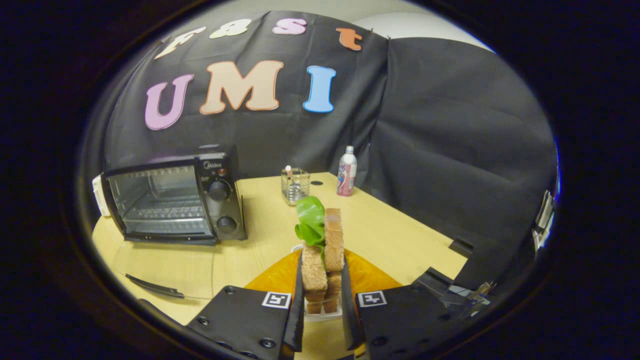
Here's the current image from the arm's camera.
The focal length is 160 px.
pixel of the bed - bed not found
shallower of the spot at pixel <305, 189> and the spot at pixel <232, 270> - the spot at pixel <232, 270>
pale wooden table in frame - yes
